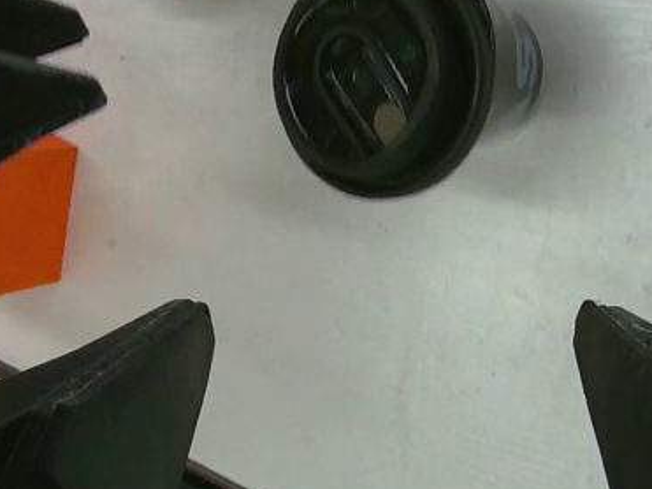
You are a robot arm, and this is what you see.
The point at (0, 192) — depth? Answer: Around 48.5 cm.
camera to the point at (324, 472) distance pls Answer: Around 42.7 cm.
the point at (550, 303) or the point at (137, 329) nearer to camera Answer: The point at (137, 329).
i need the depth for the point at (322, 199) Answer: Around 39.5 cm.
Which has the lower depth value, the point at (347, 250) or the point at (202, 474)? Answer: The point at (347, 250).
